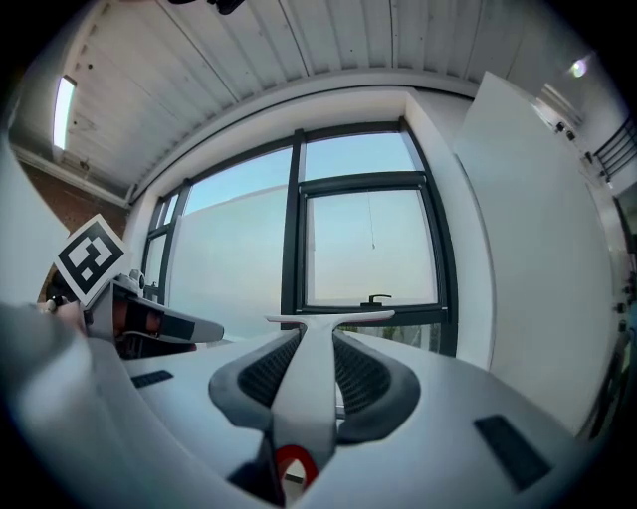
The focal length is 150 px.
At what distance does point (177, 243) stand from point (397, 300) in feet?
7.513

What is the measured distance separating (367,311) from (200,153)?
7.503 feet

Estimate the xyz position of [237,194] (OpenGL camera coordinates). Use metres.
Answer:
(-0.775, 0.615, -1.314)

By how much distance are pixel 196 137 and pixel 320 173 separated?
5.036 feet

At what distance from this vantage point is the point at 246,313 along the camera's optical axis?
39.25 inches

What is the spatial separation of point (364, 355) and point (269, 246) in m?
1.051

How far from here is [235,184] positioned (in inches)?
53.78

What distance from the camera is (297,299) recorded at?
0.861 m

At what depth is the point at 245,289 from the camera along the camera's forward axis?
40.69 inches

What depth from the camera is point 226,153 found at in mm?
1358

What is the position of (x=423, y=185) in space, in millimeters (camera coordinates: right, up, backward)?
(687, 462, -796)

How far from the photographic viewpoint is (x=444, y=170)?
625mm

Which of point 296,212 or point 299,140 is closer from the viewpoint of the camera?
point 296,212

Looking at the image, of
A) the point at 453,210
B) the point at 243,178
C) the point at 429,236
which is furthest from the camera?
the point at 243,178

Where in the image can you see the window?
[368, 250]

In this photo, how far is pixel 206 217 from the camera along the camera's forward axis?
1.355 metres

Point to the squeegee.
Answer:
(328, 319)

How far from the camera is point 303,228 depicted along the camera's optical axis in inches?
37.27

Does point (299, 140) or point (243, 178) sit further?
point (243, 178)
